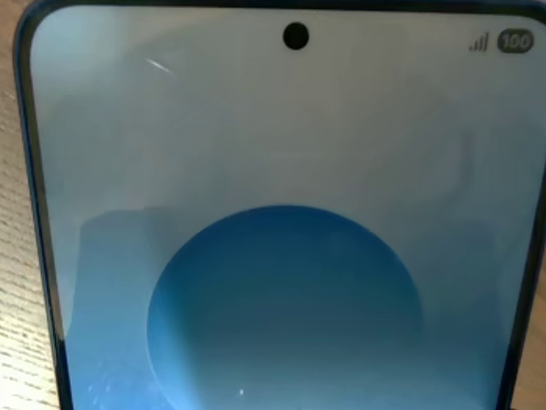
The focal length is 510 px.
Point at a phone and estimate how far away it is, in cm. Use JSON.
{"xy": [294, 145], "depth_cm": 7.1}
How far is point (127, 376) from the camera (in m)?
0.08
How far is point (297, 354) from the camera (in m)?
0.08
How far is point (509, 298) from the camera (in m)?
0.08
